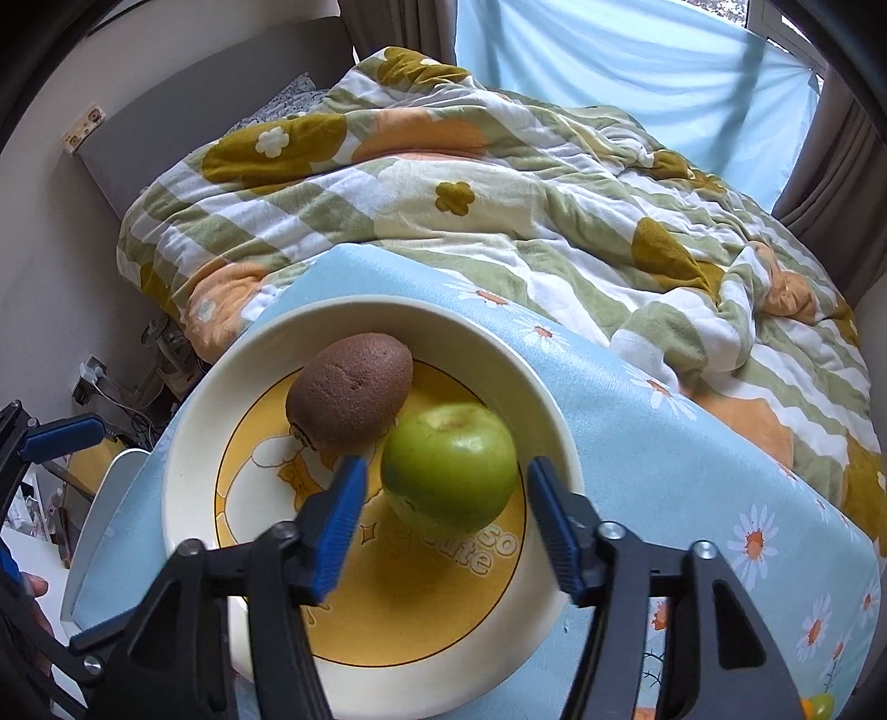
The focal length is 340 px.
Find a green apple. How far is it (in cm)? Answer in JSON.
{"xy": [450, 466], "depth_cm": 11.1}
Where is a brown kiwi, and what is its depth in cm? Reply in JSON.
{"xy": [350, 398], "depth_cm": 13.6}
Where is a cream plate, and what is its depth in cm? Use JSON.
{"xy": [194, 443], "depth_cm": 14.3}
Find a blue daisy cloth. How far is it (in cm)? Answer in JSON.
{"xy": [692, 459], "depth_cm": 15.3}
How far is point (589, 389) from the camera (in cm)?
17.7
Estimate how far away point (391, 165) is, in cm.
51.5
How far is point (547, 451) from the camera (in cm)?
13.4
